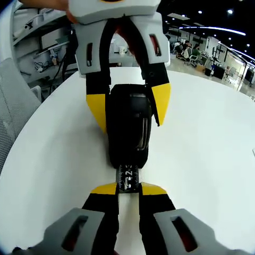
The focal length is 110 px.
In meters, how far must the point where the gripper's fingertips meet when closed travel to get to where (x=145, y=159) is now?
0.034

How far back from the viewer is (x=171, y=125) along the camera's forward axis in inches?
7.82

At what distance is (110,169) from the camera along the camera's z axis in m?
0.139

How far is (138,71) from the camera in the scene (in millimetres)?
410

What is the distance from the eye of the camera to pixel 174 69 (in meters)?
3.147

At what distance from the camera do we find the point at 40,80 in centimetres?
117.4

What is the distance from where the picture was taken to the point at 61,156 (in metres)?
0.149

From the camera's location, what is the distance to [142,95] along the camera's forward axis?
10.8 cm

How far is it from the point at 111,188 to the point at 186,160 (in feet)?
0.389

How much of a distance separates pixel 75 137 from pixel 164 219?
17.3cm

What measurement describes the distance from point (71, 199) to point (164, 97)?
0.161 meters

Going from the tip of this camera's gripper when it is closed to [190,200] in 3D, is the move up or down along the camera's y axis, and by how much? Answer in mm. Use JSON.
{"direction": "down", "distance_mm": 27}

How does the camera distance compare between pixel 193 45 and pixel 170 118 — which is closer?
pixel 170 118

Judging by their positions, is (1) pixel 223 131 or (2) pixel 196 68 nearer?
(1) pixel 223 131

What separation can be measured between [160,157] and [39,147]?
0.677 feet

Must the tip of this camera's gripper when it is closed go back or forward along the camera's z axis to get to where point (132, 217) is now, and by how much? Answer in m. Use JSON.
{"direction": "back", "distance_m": 0.027}

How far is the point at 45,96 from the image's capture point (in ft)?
3.706

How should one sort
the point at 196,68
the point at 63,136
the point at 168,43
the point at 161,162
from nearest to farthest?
the point at 168,43, the point at 161,162, the point at 63,136, the point at 196,68

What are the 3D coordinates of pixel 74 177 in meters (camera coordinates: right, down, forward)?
(-0.071, 0.066, 0.128)

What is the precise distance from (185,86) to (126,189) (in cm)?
36.6

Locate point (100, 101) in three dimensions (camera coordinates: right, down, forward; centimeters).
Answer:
(-2.7, -2.7, 11.2)

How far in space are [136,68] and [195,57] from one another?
17.325 feet

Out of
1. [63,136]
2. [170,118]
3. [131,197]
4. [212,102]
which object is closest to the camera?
[131,197]

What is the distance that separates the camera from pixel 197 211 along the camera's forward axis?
0.093 m

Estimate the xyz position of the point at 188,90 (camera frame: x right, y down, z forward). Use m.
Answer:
(0.199, -0.123, 0.314)

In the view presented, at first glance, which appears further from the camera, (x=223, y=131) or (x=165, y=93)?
(x=223, y=131)

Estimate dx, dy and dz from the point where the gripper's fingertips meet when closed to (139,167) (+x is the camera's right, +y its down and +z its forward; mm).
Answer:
(12, -16, 9)
